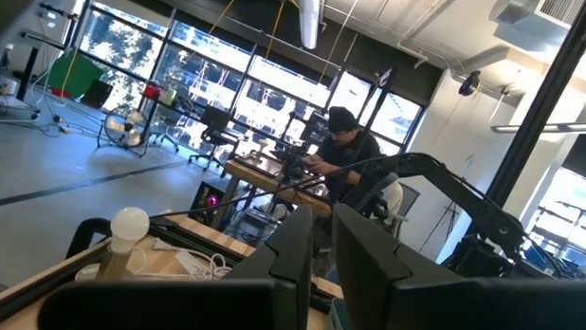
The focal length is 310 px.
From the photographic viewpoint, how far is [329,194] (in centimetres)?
211.3

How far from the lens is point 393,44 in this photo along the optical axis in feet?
14.898

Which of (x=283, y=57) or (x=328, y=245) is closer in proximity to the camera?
(x=328, y=245)

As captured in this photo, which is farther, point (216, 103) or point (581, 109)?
point (216, 103)

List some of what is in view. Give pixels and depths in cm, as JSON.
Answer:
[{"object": "person", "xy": [346, 149], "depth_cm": 200.6}]

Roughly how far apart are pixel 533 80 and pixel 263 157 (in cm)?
353.1

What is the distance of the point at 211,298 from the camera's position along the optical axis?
35mm

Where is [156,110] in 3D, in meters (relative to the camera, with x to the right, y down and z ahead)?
(-2.032, -0.815, 4.600)

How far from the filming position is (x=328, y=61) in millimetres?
4730

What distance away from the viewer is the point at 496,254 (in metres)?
0.535

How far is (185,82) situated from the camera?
4.770 m

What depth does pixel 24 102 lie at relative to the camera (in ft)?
12.387

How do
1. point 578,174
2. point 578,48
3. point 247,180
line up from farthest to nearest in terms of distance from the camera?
point 578,174 > point 247,180 > point 578,48

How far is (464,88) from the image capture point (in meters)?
4.208

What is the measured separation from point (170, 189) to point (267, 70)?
2307 mm

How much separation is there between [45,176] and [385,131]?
4206mm

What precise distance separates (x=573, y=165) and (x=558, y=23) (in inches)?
106.42

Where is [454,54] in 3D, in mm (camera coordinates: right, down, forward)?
(2213, -1511, 4155)
